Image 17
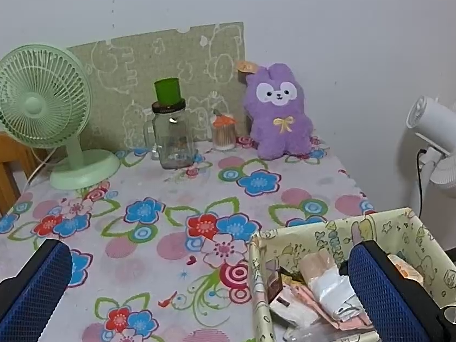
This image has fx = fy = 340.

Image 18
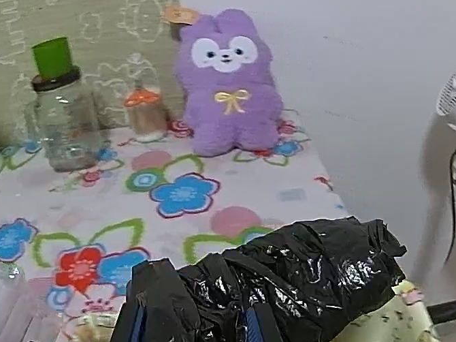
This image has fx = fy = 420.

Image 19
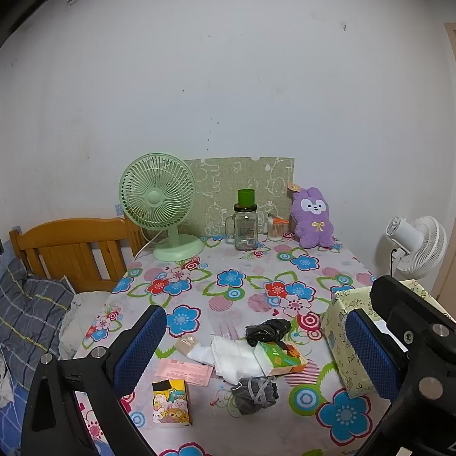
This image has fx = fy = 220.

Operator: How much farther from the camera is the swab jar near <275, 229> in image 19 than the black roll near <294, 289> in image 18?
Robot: 0.610m
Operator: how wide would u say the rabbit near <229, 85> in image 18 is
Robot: 0.130m
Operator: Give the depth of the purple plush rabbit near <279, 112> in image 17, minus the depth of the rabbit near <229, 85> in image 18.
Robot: 0.155m
